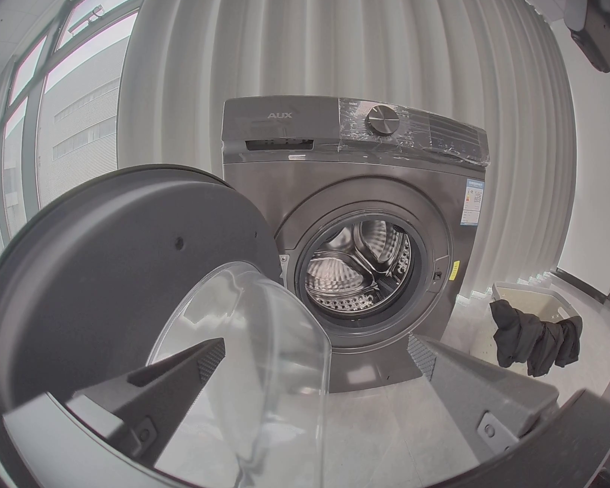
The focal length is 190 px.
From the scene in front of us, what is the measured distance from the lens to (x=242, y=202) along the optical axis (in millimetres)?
196

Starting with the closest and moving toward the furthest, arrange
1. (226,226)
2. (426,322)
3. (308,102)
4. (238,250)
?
1. (226,226)
2. (238,250)
3. (308,102)
4. (426,322)

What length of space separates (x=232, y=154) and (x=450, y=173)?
436mm

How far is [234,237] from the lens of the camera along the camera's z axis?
0.598 feet

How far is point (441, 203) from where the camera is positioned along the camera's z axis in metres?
0.357

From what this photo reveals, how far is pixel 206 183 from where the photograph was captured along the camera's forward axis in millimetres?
137

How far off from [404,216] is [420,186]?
0.229ft

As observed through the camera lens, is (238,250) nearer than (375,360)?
Yes

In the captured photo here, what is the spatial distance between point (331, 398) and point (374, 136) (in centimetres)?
75.8

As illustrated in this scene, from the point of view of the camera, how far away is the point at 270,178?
338 mm

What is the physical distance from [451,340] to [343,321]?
0.682 metres

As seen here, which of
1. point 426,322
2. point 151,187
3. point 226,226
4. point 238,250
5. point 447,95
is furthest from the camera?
point 447,95

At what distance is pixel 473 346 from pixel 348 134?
97.4 cm

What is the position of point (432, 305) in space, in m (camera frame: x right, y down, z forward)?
(0.341, 0.166, 0.449)

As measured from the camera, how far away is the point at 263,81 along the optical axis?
591mm

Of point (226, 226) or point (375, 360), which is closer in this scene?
point (226, 226)

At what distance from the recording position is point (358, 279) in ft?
2.478

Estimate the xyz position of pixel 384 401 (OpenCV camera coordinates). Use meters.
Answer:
(0.266, 0.537, 0.518)

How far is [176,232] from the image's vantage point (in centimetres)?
10.7

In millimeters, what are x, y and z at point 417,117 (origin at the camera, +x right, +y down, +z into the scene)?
(217, -247, 301)

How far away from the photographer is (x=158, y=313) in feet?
0.301

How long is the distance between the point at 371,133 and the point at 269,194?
217mm
